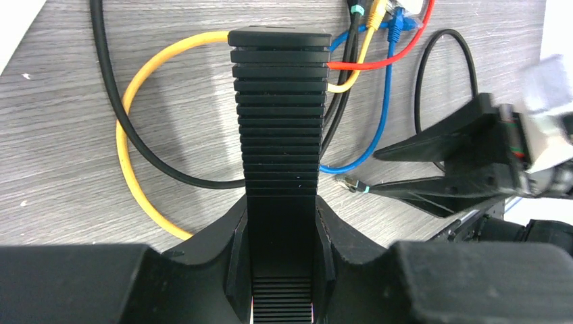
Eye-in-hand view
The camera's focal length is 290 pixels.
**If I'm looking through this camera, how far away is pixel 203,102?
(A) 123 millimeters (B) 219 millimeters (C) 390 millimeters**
(B) 219 millimeters

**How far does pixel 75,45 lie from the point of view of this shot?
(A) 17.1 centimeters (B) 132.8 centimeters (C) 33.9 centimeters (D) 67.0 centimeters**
(A) 17.1 centimeters

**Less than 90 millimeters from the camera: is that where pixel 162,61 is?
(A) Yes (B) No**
(B) No

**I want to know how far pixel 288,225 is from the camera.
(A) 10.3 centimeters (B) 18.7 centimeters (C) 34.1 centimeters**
(A) 10.3 centimeters

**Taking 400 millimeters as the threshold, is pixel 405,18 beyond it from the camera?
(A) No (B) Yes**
(A) No

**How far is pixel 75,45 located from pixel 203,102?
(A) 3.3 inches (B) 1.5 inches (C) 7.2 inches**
(A) 3.3 inches

